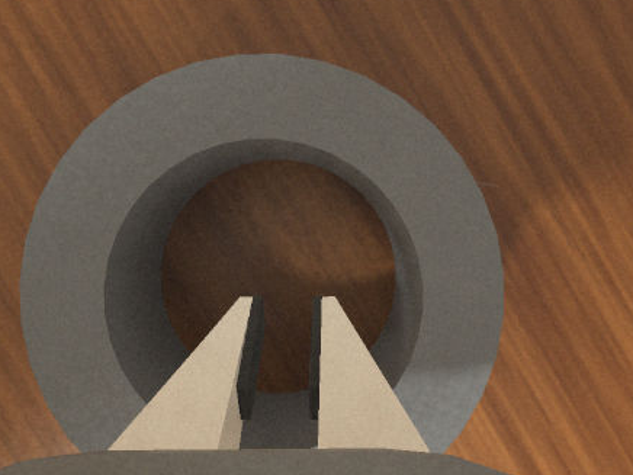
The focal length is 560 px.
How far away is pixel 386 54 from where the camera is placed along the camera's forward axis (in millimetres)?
179

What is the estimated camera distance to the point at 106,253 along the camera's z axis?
134mm

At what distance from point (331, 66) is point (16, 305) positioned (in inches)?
5.03

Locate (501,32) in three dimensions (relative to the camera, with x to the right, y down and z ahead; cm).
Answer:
(5.9, -6.5, 17.9)

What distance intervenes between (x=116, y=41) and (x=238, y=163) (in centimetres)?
5.5

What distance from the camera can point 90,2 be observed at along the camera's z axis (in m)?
0.18

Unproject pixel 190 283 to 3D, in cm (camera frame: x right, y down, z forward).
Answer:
(-4.0, 1.5, 18.2)

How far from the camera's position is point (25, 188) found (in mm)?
181

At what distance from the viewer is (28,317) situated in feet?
0.44

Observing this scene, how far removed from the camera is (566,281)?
0.596 ft

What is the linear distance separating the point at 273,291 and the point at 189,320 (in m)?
0.03

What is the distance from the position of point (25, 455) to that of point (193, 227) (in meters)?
0.09

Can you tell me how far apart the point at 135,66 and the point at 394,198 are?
0.326ft

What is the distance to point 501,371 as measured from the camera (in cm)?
18.3

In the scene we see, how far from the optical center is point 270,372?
18.3cm

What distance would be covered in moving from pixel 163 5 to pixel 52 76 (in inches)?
1.63

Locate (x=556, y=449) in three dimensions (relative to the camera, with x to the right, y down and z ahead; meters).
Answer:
(0.080, 0.071, 0.184)

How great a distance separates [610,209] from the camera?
0.18 meters
